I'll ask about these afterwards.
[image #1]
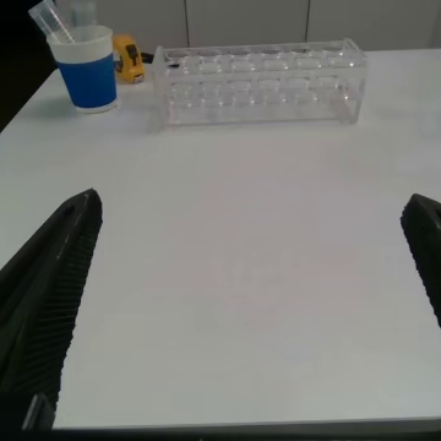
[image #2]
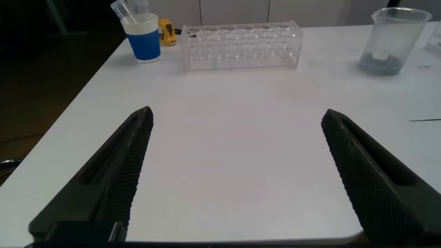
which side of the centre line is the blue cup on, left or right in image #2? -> left
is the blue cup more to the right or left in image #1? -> left
